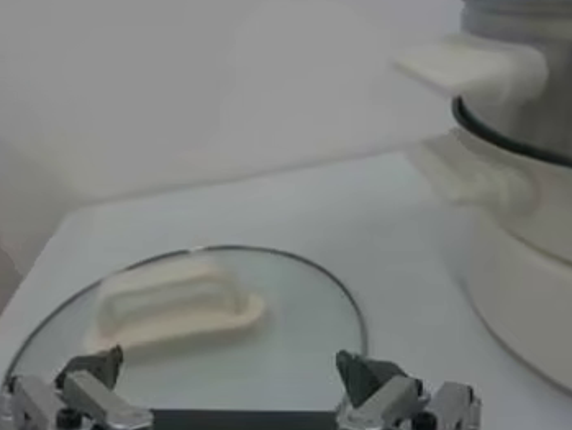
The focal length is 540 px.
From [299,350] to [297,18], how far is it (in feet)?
1.28

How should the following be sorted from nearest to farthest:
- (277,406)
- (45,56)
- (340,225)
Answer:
(277,406) < (340,225) < (45,56)

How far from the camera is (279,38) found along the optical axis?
626 millimetres

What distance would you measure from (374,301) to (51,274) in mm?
330

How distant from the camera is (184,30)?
614 millimetres

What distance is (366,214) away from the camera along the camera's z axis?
554mm

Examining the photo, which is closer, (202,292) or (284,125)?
(202,292)

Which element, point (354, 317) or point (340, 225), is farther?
point (340, 225)

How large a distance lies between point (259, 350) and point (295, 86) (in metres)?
0.36

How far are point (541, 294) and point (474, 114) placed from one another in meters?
0.10

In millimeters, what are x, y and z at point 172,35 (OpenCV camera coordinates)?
(-131, -207, 614)

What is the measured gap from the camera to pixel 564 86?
0.25m

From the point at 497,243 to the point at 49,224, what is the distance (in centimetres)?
57.8

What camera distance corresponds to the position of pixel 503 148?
0.29m

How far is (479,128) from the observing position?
0.31m

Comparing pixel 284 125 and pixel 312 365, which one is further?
pixel 284 125

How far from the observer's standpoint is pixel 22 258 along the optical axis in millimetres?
722

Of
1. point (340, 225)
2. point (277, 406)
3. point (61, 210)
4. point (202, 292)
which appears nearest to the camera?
point (277, 406)

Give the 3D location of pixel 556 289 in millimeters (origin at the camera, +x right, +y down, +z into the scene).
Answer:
(138, 39, 298)

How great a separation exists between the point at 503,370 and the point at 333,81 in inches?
15.75

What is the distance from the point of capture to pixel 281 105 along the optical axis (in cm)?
65.9

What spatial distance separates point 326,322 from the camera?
0.41m

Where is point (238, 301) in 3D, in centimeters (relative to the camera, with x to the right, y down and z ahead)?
(-3.6, 6.3, 39.3)
